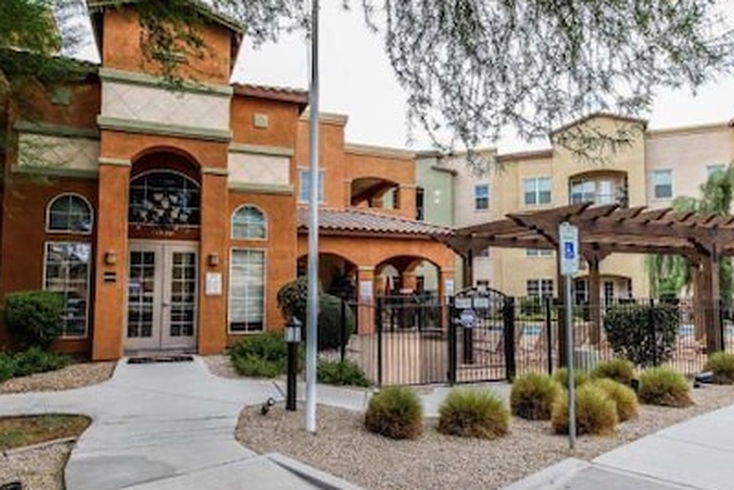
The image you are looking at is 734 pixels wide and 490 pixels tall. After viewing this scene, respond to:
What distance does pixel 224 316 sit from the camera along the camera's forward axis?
12.9 m

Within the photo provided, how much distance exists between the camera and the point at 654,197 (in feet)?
99.1

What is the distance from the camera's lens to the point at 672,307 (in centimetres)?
1270

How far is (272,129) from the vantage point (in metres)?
14.3

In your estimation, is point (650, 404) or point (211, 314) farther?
point (211, 314)

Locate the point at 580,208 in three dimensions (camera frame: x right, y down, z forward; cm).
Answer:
(389, -65, 971)

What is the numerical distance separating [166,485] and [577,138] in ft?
16.6

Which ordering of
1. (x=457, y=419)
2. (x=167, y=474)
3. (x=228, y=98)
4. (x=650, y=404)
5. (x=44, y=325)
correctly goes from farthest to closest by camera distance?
(x=228, y=98) > (x=44, y=325) > (x=650, y=404) > (x=457, y=419) > (x=167, y=474)

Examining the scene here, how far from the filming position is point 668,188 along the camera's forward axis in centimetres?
3001

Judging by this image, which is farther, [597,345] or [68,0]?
[597,345]

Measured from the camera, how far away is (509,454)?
546 cm

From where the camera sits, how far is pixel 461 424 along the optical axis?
243 inches

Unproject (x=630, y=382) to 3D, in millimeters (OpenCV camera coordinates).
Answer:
(4401, 2315, 8813)

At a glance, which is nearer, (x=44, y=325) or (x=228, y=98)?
(x=44, y=325)

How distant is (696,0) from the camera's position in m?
4.56

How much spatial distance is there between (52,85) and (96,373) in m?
6.06

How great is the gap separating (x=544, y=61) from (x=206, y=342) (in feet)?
32.9

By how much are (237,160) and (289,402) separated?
319 inches

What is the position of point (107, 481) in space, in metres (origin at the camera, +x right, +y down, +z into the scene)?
(-2.30, 2.10, 4.62)

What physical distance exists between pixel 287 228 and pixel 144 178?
3.71 metres

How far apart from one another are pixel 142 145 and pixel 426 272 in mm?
21996

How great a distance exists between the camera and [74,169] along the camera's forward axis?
12.2 m

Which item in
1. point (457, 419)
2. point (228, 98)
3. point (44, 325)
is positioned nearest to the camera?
point (457, 419)
